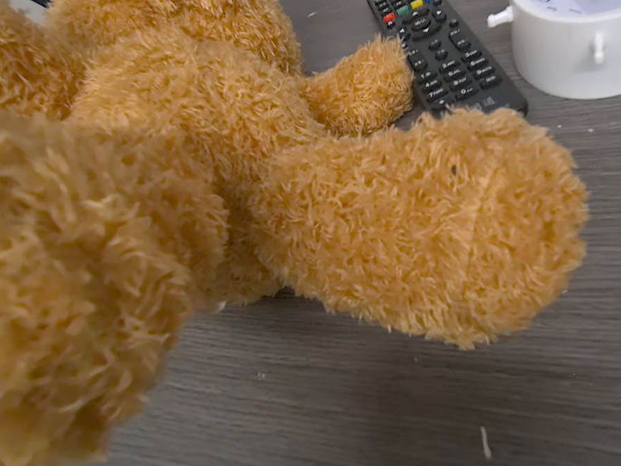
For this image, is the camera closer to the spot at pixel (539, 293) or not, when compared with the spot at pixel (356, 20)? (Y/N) Y
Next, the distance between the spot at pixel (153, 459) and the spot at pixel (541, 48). The direct distance between the spot at pixel (153, 459) and the spot at pixel (541, 48) works out to 10.0 inches.
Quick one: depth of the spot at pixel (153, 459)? The distance between the camera and the spot at pixel (153, 459) comes out to 8.7 inches.
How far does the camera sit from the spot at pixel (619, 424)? The spot at pixel (619, 424) sits 5.6 inches from the camera.
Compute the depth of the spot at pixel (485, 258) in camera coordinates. The spot at pixel (485, 258) lies at roughly 4.9 inches from the camera.
